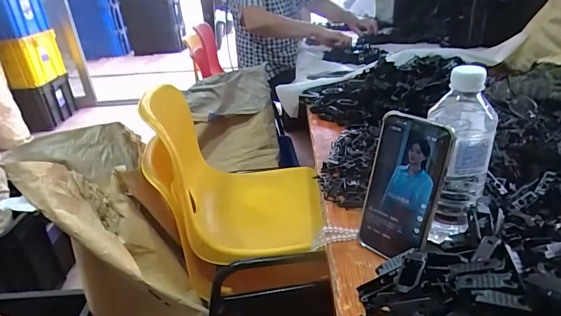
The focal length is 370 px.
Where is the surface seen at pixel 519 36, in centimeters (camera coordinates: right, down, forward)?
(63.5, -32.2, 99.5)

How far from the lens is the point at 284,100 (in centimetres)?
97.7

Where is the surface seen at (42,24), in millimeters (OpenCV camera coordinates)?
(-1369, -769, 2154)

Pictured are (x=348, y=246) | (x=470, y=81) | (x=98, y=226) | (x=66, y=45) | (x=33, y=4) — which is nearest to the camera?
(x=470, y=81)

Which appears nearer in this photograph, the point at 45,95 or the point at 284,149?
the point at 284,149

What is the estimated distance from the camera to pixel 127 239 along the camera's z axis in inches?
29.98

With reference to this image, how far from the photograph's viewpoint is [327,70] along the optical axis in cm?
110.3

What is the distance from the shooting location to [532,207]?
47.2 centimetres

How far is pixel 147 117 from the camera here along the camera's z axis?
0.632m

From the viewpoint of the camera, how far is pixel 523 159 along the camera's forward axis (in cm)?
51.7

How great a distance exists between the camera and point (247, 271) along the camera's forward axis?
0.720 meters

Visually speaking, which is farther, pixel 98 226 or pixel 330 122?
pixel 330 122

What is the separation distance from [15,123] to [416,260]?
2.356 metres

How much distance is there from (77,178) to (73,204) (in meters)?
0.076

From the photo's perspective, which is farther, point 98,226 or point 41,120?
point 41,120

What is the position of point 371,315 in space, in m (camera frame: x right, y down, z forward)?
(0.090, 0.156, 0.371)

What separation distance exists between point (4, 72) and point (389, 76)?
7.166 ft

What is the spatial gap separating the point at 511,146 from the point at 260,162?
0.778m

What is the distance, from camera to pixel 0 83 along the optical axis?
2056mm

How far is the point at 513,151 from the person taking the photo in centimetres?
53.5

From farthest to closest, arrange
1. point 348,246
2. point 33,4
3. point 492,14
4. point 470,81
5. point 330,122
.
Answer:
1. point 33,4
2. point 492,14
3. point 330,122
4. point 348,246
5. point 470,81

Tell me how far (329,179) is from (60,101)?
2.330m

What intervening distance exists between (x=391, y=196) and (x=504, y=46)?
0.869m
